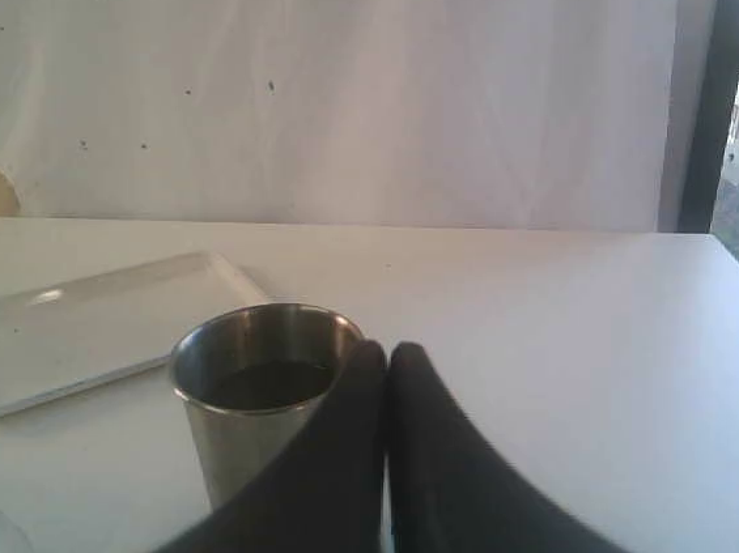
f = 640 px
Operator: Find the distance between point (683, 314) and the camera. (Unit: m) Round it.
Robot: ~0.56 m
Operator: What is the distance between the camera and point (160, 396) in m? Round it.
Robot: ~0.47 m
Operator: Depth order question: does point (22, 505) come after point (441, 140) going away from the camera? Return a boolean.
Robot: false
